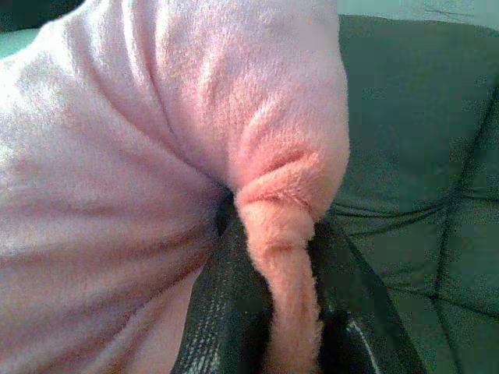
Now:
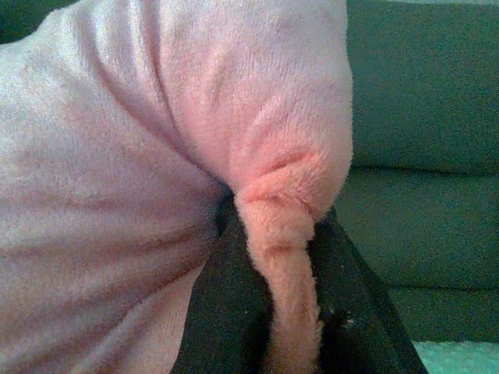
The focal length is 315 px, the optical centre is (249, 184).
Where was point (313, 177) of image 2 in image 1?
moved
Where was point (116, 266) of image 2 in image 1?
moved
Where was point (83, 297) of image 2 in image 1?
moved
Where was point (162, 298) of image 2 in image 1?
moved
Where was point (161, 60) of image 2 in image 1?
moved
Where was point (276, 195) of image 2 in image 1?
moved
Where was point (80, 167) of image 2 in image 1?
moved
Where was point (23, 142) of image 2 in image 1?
moved
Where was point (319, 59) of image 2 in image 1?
moved
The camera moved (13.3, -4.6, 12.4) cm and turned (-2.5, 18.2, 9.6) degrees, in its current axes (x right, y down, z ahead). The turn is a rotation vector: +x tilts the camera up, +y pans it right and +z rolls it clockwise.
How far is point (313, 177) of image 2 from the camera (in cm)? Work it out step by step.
Match in image 1: it moved, so can't triangulate
Depth ~ 6.4 cm
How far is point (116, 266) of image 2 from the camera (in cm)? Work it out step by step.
Match in image 1: it moved, so can't triangulate
Depth ~ 8.6 cm
